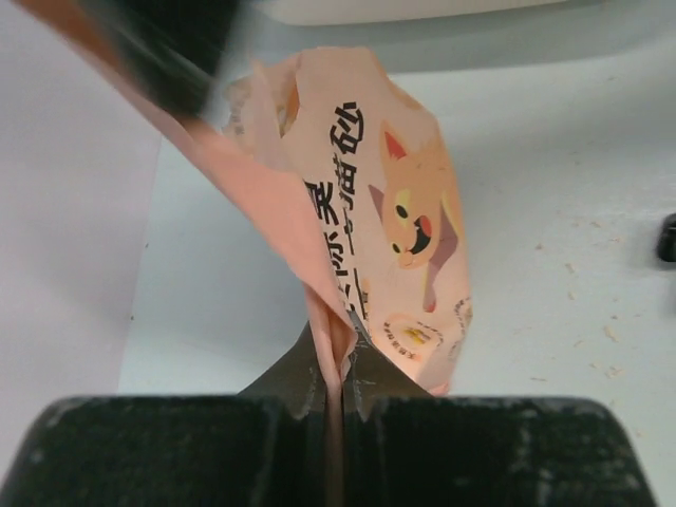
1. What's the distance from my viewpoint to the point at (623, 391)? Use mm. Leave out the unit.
302
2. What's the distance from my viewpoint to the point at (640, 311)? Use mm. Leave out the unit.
302
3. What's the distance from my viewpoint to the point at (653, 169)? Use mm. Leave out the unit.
308
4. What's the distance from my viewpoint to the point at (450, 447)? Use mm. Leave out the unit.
31
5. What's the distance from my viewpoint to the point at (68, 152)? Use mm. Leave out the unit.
426
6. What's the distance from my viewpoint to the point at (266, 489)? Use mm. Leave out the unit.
34
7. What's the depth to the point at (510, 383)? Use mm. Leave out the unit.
333
